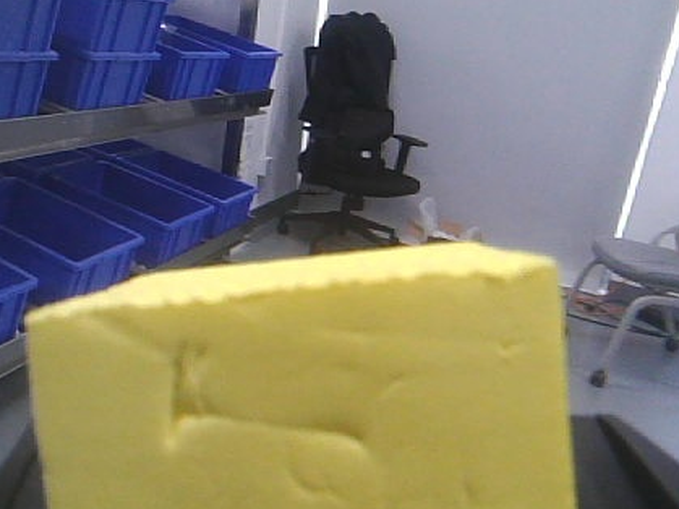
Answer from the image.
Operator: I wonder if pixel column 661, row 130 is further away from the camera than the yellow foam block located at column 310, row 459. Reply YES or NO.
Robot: YES
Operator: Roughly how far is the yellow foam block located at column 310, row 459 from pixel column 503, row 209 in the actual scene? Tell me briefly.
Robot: Close to 425 cm.
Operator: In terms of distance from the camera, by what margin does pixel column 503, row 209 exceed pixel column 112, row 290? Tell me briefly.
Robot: Just about 415 cm.
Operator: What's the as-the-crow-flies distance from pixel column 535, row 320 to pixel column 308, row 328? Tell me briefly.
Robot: It's about 2 cm.
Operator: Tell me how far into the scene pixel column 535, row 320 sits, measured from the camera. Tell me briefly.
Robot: Around 8 cm.
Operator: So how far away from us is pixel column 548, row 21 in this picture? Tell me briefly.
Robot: Depth: 398 cm.
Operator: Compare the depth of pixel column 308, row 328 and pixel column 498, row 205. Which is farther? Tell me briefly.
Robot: Probably pixel column 498, row 205.
